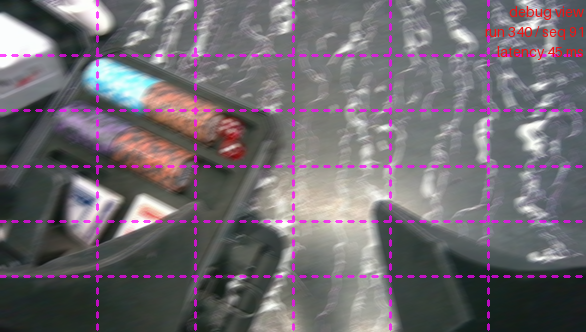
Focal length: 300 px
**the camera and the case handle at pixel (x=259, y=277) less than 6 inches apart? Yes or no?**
No.

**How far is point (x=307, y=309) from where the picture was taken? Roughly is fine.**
Approx. 12 inches.

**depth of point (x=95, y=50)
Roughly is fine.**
Approx. 14 inches.

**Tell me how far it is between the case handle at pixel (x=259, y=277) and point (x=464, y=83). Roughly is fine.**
Approx. 12 inches.

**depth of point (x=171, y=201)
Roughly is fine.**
Approx. 11 inches.

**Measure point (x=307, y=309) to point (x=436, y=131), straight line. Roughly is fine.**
Approx. 9 inches.

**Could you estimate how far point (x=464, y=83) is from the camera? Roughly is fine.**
Approx. 14 inches.

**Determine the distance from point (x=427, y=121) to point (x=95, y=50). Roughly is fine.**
Approx. 16 inches.

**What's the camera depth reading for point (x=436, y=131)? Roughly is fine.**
Approx. 13 inches.

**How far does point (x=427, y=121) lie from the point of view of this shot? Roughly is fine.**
Approx. 13 inches.

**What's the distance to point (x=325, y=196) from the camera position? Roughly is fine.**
Approx. 13 inches.

